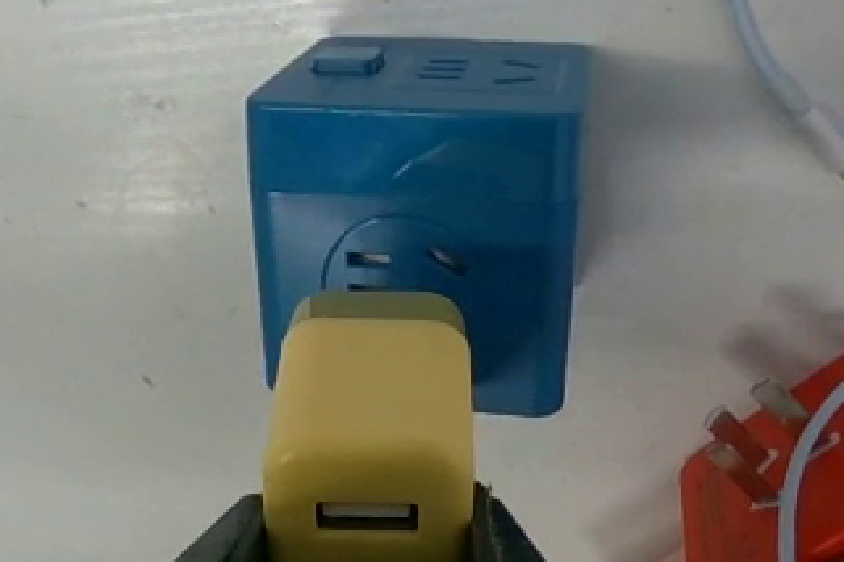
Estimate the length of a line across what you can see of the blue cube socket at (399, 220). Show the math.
Real size ≈ 5.8 cm
Edge pixels: (251, 210), (577, 232)
Size in the image = sqrt((577 - 251)^2 + (232 - 210)^2) = 327 px
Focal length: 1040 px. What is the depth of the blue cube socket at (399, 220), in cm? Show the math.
Depth = focal length * real size / size in the image = 1040 * 5.8 / 327 = 18.4 cm
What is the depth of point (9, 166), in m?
0.257
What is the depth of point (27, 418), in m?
0.296
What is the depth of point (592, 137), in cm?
22.8
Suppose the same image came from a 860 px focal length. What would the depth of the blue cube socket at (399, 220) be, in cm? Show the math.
Depth = focal length * real size / size in the image = 860 * 5.8 / 327 = 15.3 cm
